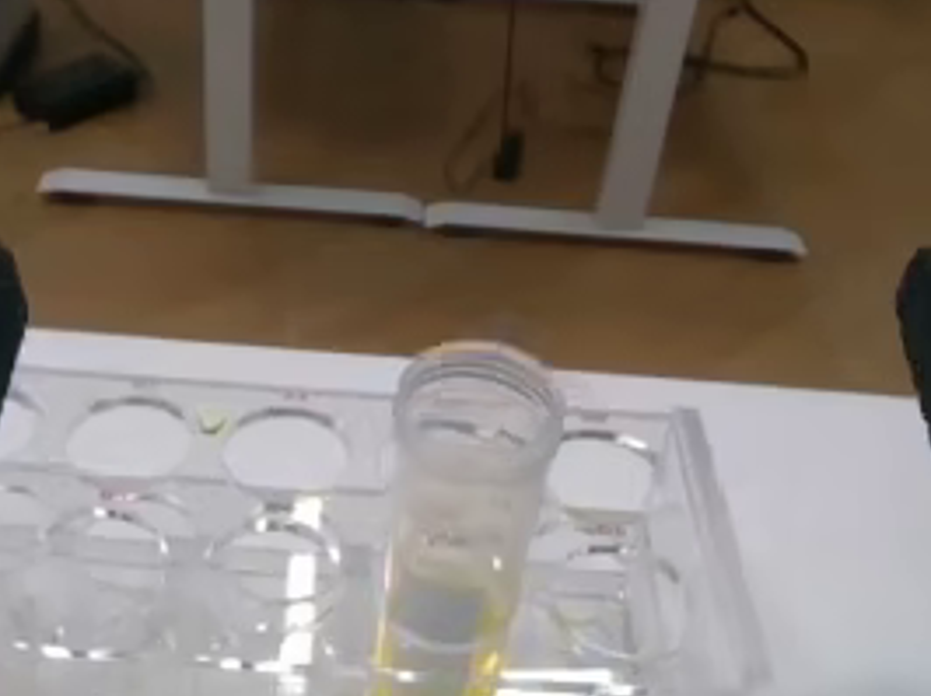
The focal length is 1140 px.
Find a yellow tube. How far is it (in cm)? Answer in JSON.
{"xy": [460, 589], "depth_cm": 22.8}
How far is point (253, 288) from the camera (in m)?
1.620
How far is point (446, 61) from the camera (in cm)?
225.7
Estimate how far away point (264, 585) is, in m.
0.254
